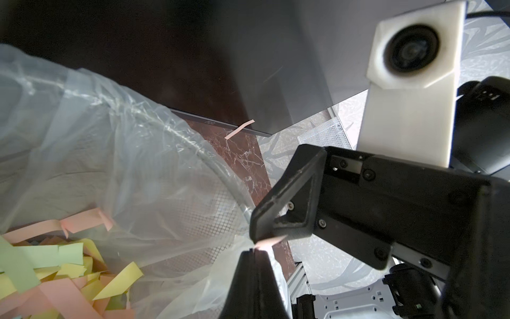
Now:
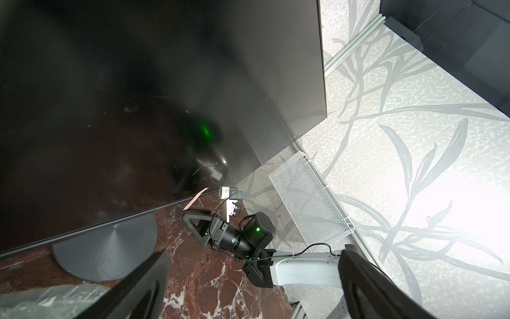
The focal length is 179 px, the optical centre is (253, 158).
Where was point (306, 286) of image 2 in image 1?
[311, 250]
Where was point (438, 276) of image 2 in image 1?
hidden
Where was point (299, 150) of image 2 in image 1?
[334, 117]
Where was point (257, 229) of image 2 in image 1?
hidden
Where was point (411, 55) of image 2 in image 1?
[496, 29]
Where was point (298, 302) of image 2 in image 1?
[300, 262]
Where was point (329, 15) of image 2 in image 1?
out of view
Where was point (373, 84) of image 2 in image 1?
hidden
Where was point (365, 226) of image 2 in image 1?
hidden
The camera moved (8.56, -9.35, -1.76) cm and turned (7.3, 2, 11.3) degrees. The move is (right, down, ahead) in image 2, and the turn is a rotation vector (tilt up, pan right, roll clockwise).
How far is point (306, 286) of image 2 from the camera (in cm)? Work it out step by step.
Same point in image 1: (311, 250)
Lens distortion: small, but non-square pixels can throw off triangulation
Depth ≈ 79.0 cm
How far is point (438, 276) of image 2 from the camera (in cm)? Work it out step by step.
Same point in image 1: hidden, so can't triangulate
Depth ≈ 59.4 cm
